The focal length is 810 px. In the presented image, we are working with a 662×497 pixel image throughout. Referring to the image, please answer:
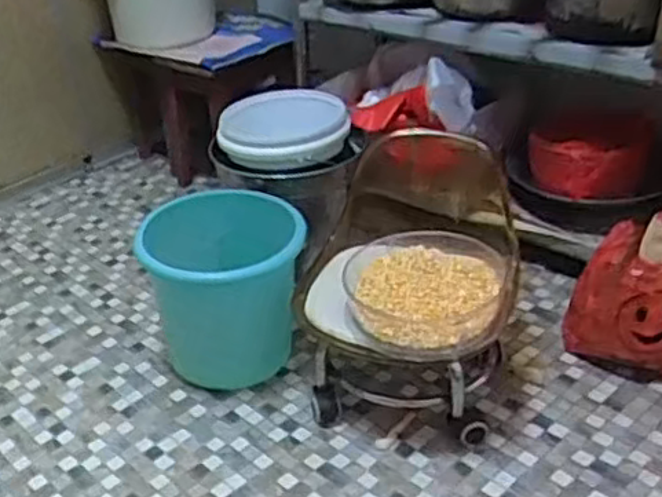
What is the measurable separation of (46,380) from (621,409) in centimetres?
102.7

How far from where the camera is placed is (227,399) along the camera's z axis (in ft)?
4.783

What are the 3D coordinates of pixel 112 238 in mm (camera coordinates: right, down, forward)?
(-544, -24, 1947)

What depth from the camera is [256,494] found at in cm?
125.6

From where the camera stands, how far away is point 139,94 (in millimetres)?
2193

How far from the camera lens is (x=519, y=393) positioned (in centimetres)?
141.2

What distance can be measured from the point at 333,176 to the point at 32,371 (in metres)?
0.714

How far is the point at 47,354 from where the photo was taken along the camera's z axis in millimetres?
1569

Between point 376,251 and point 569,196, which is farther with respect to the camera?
point 569,196

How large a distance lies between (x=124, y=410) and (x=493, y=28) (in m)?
0.987

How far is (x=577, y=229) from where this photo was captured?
63.98 inches

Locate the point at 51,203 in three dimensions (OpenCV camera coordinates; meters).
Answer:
(-0.749, -0.122, 2.087)

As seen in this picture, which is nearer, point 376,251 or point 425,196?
point 376,251

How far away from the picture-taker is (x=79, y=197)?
6.909 feet

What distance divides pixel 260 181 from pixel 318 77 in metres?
0.567

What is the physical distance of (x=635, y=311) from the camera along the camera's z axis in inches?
52.65

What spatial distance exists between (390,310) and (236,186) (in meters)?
0.456

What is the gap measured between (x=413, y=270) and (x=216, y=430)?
1.444ft

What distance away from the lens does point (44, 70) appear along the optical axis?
2.040 meters

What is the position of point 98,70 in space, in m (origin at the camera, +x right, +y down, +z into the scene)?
(-0.622, -0.473, 2.106)
